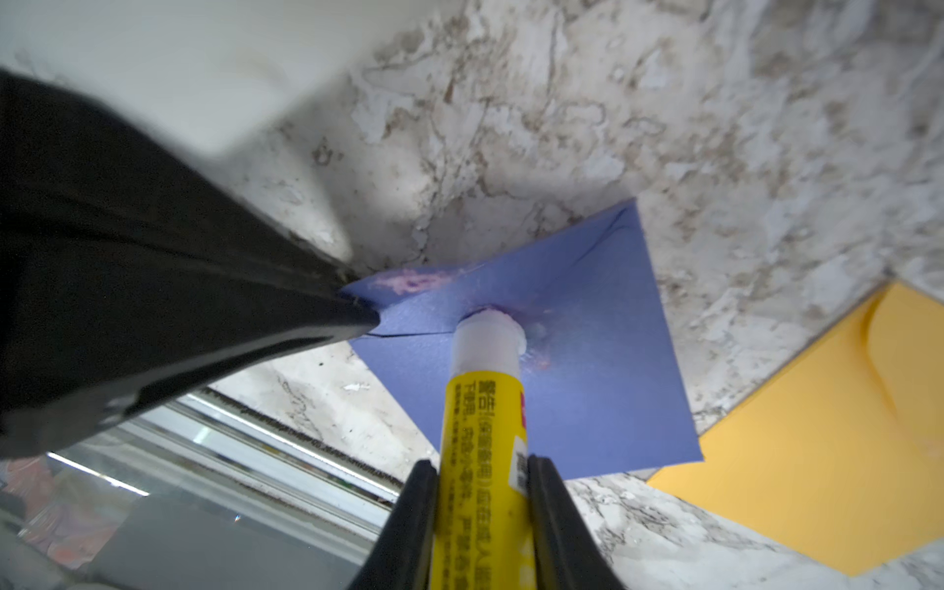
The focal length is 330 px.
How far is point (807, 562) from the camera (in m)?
0.16
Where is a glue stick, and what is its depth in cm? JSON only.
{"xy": [483, 545], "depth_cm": 6.1}
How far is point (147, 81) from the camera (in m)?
0.10
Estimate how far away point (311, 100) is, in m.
0.09
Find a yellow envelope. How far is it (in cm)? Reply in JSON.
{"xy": [821, 468], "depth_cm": 12.9}
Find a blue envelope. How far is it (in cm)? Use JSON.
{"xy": [575, 285], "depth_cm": 10.7}
